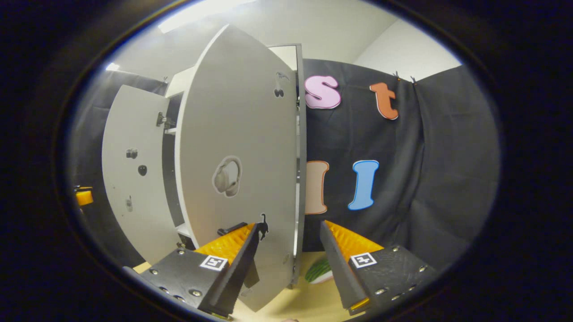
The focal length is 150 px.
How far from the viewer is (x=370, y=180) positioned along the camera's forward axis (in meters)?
0.67

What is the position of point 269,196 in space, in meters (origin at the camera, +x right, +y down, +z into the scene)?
(-0.030, 0.061, 0.238)

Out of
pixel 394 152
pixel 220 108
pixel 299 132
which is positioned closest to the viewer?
pixel 220 108

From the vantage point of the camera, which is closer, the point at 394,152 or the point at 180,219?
the point at 180,219

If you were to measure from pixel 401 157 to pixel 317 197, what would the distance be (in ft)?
1.83

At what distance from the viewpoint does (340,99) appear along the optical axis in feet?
2.03

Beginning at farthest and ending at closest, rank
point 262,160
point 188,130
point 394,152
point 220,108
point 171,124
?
1. point 394,152
2. point 171,124
3. point 262,160
4. point 220,108
5. point 188,130

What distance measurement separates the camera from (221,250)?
0.08m

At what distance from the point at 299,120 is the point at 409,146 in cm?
76.2

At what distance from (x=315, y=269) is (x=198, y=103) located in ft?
2.58

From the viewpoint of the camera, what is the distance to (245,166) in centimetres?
18.3

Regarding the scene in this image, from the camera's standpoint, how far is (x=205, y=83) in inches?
4.29

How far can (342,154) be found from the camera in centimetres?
65.6

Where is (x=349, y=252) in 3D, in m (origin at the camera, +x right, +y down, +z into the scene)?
(0.046, 0.074, 0.080)

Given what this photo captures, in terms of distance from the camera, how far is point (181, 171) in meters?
0.10

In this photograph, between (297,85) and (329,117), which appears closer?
(297,85)

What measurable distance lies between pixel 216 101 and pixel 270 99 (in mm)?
119

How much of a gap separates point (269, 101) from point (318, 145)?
0.47 metres

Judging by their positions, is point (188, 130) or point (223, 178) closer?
point (188, 130)

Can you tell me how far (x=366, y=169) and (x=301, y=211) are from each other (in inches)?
19.94

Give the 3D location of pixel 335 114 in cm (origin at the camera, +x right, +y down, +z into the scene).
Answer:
(23.3, -27.6, 63.2)

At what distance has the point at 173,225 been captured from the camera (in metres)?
0.39

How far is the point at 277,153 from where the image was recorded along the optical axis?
0.26 metres
